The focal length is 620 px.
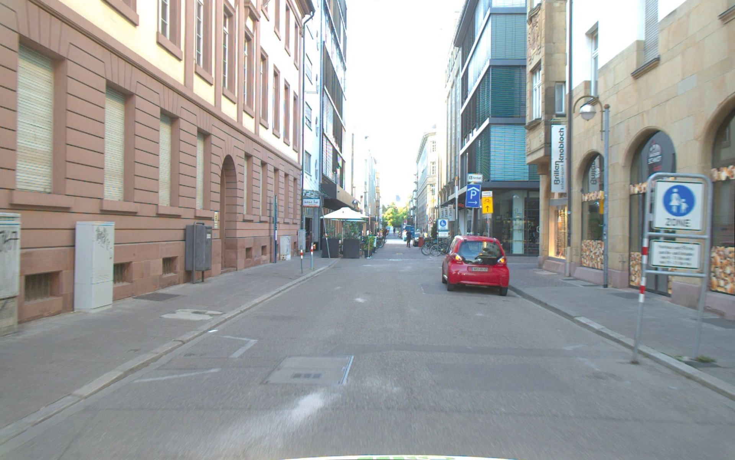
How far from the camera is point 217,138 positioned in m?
18.9

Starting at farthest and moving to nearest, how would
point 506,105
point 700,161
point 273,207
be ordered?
point 506,105 > point 273,207 > point 700,161

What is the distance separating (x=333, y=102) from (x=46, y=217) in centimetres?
4375

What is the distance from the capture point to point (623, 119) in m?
16.0

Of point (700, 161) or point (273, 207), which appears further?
point (273, 207)

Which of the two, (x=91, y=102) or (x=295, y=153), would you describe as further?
(x=295, y=153)

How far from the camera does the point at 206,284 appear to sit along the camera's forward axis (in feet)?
53.8

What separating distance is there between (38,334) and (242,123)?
14.2 m

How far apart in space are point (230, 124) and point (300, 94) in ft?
50.9

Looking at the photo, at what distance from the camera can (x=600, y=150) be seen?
17.7 m

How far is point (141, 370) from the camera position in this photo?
712cm

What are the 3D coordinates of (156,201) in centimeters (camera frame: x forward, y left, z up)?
(1408, 494, 55)

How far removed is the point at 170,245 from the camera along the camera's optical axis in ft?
48.8

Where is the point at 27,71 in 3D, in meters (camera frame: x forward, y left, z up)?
(9.47, 5.30, 2.26)

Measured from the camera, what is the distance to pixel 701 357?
785 cm

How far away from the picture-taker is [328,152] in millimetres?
48793

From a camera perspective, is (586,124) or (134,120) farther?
(586,124)

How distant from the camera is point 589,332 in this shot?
10.4 m

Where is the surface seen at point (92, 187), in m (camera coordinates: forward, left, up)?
(11.16, 5.07, 0.66)

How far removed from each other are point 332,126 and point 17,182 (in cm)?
4342

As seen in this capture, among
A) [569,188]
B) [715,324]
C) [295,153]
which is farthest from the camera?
[295,153]

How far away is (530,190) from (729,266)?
2579 cm

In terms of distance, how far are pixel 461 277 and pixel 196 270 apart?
6.88m
